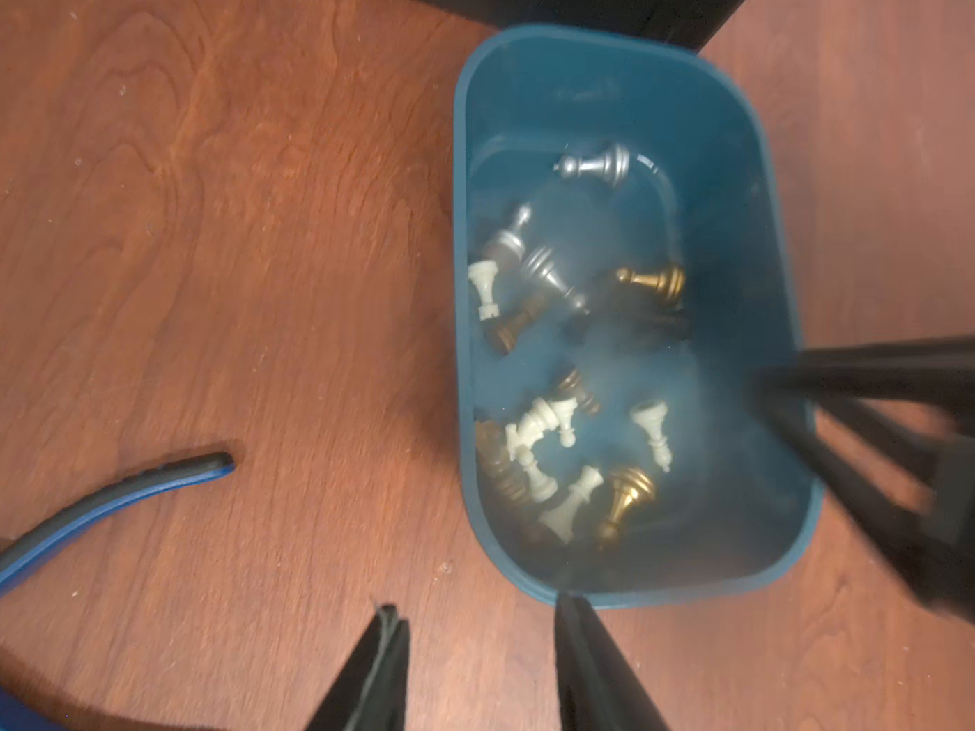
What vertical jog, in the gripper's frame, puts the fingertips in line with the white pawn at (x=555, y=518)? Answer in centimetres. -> The gripper should go 8.9 cm down.
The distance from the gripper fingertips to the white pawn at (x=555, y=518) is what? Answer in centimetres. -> Around 14.4 cm, I'd say.
